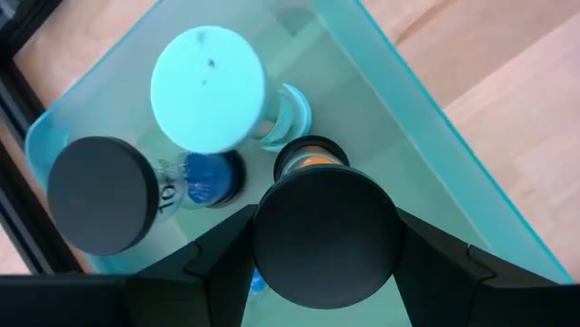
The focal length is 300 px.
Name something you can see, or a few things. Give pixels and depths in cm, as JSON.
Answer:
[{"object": "orange sand timer", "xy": [319, 223], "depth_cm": 9.0}]

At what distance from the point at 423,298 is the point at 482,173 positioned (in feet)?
0.415

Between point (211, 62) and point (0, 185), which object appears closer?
point (211, 62)

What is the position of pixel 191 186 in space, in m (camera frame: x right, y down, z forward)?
(-0.055, 0.013, 0.167)

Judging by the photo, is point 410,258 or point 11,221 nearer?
point 410,258

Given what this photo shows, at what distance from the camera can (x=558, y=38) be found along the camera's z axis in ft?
0.528

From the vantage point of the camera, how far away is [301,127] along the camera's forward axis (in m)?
0.181

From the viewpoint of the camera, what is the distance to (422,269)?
78mm

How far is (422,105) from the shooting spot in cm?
17.9

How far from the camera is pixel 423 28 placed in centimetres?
17.7

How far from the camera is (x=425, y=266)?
0.076 metres

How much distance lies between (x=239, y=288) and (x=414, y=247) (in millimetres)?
50

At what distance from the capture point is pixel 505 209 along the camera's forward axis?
171mm

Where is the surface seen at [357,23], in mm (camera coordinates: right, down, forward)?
(42, -88, 185)

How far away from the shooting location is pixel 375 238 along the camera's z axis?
90 mm

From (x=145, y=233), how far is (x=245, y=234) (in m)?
0.053

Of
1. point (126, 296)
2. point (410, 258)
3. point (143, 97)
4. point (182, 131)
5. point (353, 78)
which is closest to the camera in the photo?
point (126, 296)

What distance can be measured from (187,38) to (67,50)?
0.659 feet
